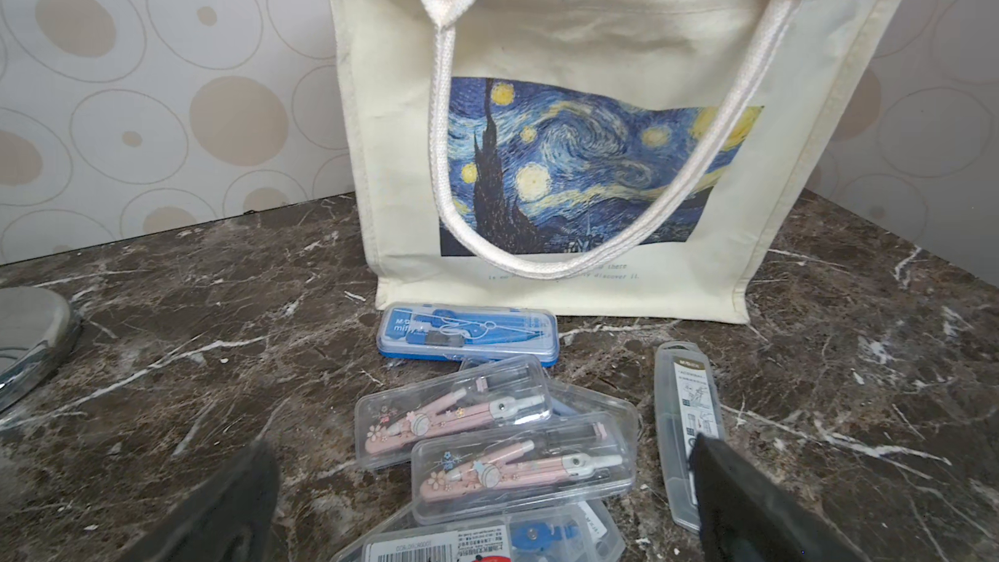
closest to fingertips between the barcode label located at [428, 559] and the blue-based case located at [424, 331]	the barcode label
the canvas bag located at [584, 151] ahead of fingertips along the tool axis	0.253 m
the canvas bag horizontal side vs hand	right
